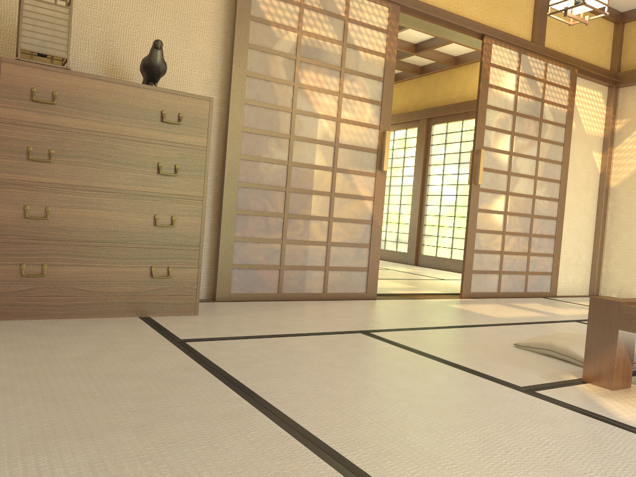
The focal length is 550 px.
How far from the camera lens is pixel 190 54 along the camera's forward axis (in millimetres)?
3494

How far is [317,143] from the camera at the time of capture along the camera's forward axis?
3.90m

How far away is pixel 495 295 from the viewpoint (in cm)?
499

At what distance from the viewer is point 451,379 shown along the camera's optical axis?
2133mm

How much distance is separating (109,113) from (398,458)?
7.09 ft

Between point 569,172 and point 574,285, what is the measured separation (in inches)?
46.8

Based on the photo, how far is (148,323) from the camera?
2.71 metres

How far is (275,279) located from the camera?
3.81 meters

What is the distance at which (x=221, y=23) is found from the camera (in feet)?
11.8

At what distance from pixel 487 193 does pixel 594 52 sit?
2198 mm

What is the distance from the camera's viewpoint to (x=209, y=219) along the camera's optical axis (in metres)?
3.63

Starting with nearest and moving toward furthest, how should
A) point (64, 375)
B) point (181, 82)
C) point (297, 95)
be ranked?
1. point (64, 375)
2. point (181, 82)
3. point (297, 95)

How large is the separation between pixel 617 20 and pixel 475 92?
2.04m

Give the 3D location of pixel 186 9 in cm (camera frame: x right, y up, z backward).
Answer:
(-83, 144, -346)

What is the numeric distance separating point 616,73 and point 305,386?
5505 millimetres

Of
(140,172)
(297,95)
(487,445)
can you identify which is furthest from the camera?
(297,95)

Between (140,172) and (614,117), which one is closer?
(140,172)

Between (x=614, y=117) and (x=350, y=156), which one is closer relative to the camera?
(x=350, y=156)

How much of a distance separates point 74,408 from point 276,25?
9.48 feet

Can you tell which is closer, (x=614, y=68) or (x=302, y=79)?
(x=302, y=79)

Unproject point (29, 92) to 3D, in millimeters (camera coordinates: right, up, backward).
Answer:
(-1322, 667, -2524)

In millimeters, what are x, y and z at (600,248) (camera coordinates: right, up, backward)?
(3016, -109, -5872)

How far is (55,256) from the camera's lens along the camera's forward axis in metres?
2.63
